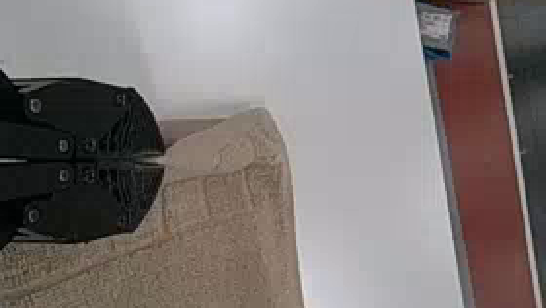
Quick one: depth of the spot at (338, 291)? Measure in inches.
13 in

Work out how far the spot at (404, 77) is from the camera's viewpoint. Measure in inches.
16 in

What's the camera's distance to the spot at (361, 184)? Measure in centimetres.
36 cm

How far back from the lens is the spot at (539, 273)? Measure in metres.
2.81 m

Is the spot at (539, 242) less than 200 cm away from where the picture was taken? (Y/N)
N

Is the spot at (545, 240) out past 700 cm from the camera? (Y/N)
N

